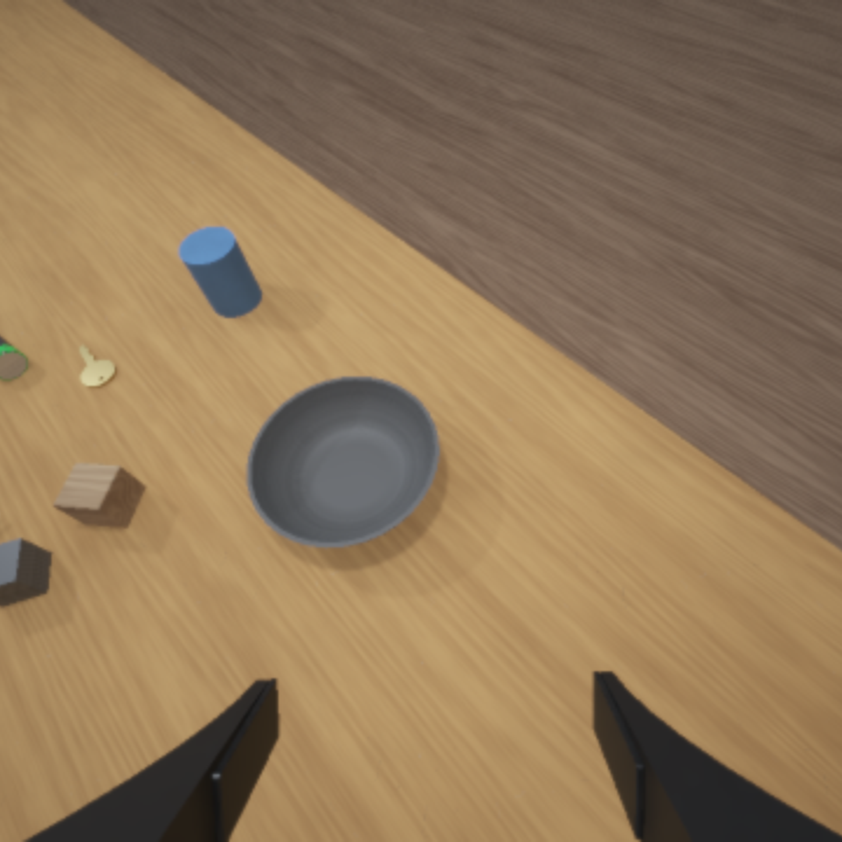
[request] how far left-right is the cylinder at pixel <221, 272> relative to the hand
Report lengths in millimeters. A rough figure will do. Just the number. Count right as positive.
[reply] -181
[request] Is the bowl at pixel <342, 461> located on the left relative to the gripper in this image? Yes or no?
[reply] yes
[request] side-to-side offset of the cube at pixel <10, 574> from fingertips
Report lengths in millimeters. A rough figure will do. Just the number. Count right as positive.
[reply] -264
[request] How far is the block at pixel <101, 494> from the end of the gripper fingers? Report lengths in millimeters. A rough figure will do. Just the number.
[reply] 325
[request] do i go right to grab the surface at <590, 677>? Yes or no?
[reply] yes
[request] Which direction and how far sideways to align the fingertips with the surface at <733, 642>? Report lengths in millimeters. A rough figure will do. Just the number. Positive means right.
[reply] 162
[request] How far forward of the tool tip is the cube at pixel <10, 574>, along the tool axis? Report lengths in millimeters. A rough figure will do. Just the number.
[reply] 213
